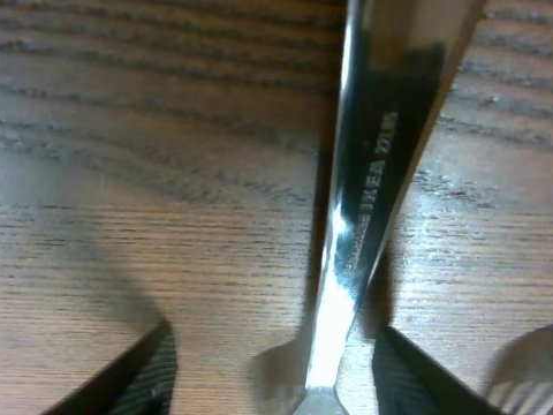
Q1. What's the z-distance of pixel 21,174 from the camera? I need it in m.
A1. about 0.064 m

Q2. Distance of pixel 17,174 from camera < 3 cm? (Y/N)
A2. N

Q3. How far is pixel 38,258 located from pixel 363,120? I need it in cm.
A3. about 7.1 cm

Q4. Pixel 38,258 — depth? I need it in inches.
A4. about 3.1 in

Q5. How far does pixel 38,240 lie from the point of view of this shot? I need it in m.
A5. about 0.074 m

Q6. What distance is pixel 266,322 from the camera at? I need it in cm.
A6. about 9.3 cm

